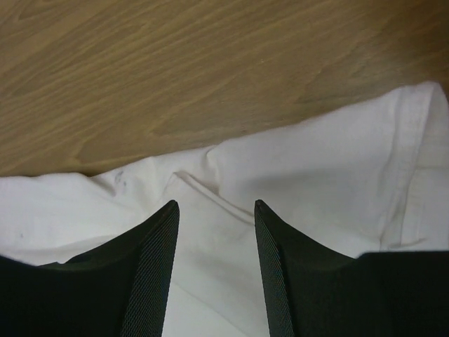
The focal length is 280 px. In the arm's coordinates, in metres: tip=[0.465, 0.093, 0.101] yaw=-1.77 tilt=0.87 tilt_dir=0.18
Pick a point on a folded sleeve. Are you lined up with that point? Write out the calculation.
Folded sleeve: pixel (309, 154)
Spot straight below the gripper: (254, 188)
Offset right in the image ≈ 0.039 m
Offset up in the image ≈ 0.025 m
Image right, in the arm's axes = (cos(yaw), sin(yaw)) = (cos(-1.77), sin(-1.77)) = (-0.198, -0.980)
Image up, in the arm's axes = (-sin(yaw), cos(yaw)) = (0.980, -0.198)
Move = offset right · image right + offset up · image up = 0.039 · (-0.198, -0.980) + 0.025 · (0.980, -0.198) = (0.017, -0.043) m
New position = tip + move = (0.465, 0.093) + (0.017, -0.043) = (0.482, 0.050) m
Length of the move = √(0.017² + (-0.043)²) = 0.046 m
Lined up (within 0.02 m)? 0.046 ≥ 0.02, so no
